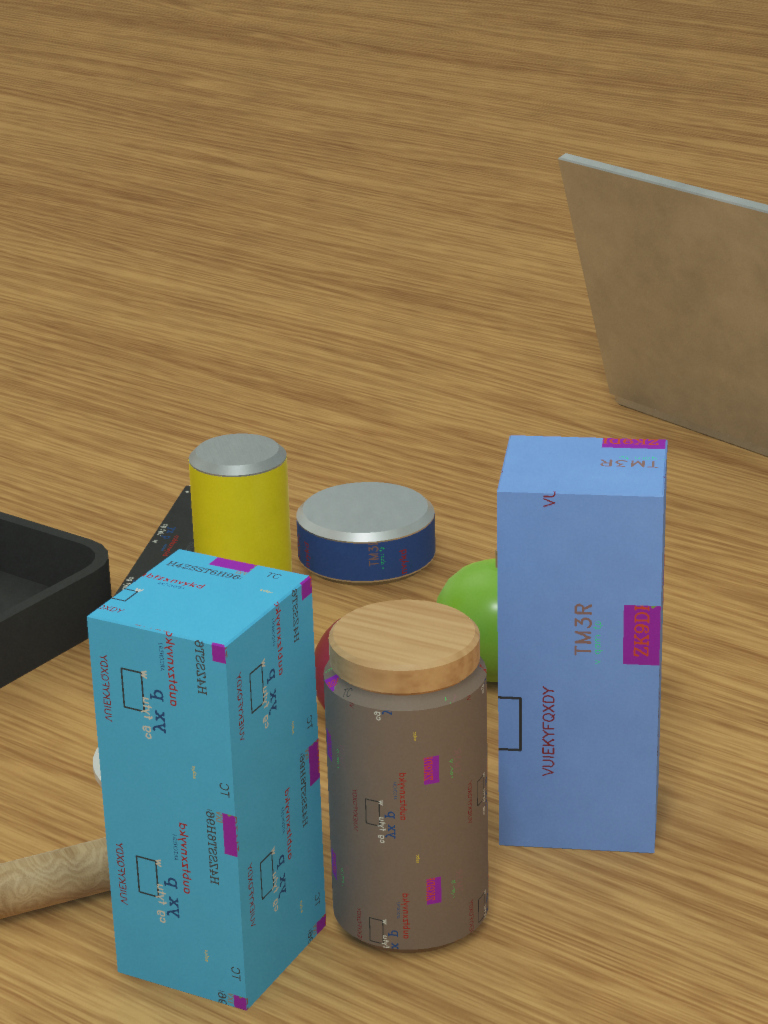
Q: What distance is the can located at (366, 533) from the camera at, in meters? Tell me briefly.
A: It's 1.39 metres away.
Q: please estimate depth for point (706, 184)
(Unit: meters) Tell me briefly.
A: 2.17 metres or so.
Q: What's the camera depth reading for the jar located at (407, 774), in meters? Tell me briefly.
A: Somewhere near 1.01 metres.
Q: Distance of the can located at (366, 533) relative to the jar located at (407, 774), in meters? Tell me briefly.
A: Straight line: 0.39 metres.
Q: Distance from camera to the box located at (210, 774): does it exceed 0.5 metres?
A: Yep
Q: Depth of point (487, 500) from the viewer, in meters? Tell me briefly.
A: About 1.52 metres from the camera.
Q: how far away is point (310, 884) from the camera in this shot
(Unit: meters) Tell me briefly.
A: 1.05 metres from the camera.
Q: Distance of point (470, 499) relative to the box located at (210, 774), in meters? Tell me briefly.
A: Around 0.57 metres, point to point.
